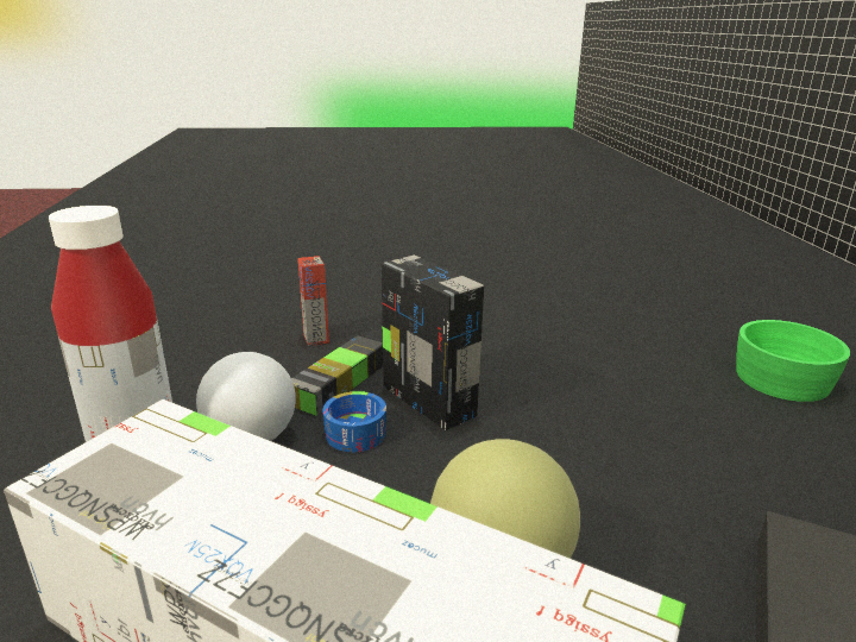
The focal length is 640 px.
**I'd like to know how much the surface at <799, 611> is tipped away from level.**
0°

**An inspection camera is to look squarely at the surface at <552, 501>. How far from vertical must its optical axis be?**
48°

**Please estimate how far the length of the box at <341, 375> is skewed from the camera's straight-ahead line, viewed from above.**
30°

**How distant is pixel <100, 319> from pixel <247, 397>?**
3 in

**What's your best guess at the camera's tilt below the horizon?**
25°

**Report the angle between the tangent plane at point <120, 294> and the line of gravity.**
20°

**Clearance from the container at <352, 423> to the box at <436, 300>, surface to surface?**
1 in

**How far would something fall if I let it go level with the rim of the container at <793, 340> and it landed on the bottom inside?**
1 in

